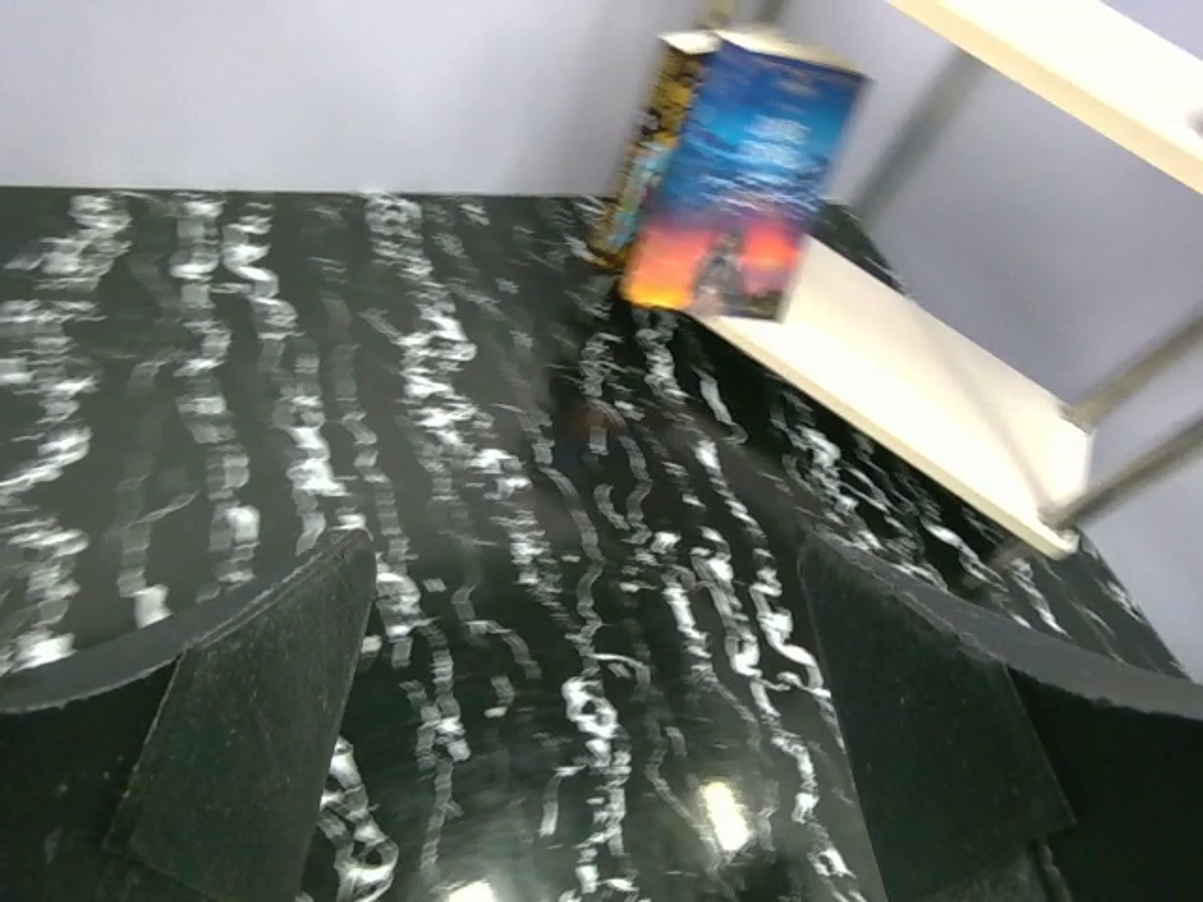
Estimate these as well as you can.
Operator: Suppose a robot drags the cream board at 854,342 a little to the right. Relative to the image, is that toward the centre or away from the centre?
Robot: away from the centre
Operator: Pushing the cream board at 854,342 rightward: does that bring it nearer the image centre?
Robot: no
